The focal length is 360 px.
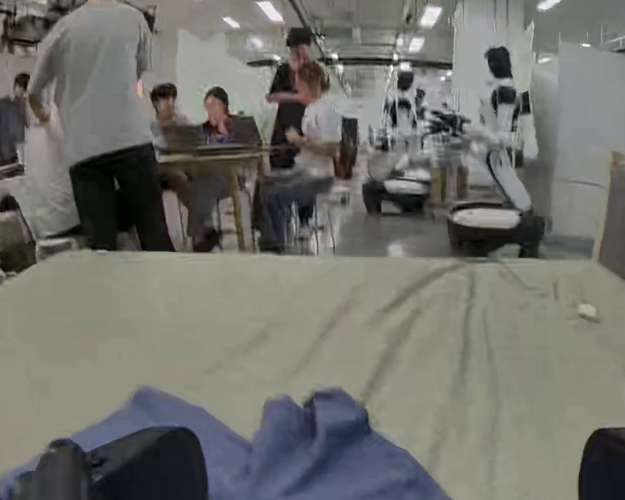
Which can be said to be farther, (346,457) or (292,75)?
(292,75)

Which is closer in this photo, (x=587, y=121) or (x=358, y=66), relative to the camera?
(x=587, y=121)

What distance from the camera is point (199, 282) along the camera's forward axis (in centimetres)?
94.7

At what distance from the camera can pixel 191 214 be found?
2513 millimetres

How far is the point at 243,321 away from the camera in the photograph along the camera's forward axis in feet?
2.41

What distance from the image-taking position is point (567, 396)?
0.42m

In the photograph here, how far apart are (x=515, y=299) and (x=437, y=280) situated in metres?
0.21

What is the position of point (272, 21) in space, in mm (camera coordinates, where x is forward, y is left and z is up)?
(6874, 1093, 4854)

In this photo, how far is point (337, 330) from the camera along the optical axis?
26.82 inches

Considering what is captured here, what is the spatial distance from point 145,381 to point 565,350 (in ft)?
2.43

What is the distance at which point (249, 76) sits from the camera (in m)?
7.48

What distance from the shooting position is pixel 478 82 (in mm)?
4913

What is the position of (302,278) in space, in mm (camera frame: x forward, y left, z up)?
(946, 26, -73)

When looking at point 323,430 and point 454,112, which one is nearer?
point 323,430

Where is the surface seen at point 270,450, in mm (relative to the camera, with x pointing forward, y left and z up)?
(403, 62, -243)

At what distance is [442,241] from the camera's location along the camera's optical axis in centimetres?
285.1

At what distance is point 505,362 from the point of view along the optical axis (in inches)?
20.85

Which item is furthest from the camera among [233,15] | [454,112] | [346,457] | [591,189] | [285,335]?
[233,15]

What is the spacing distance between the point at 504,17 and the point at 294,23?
4.40 m

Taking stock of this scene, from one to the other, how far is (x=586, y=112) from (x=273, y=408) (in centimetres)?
320.4

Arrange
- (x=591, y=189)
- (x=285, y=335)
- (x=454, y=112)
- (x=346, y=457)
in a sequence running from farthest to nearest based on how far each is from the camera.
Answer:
(x=591, y=189) → (x=454, y=112) → (x=285, y=335) → (x=346, y=457)

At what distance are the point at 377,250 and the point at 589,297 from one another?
1.99 metres

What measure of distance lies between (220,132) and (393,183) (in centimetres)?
210.9
